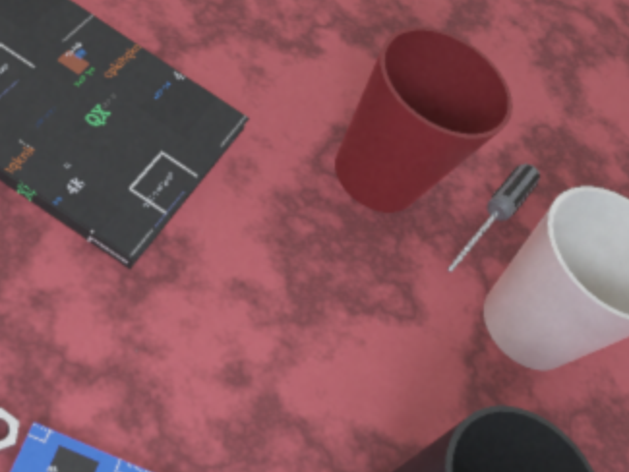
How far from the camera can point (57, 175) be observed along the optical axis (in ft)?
1.707

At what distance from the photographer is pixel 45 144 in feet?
1.735

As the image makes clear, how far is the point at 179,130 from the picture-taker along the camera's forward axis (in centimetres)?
57.5

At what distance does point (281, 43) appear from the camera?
2.207 feet

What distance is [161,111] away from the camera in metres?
0.578

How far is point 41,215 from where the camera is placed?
51.4 cm
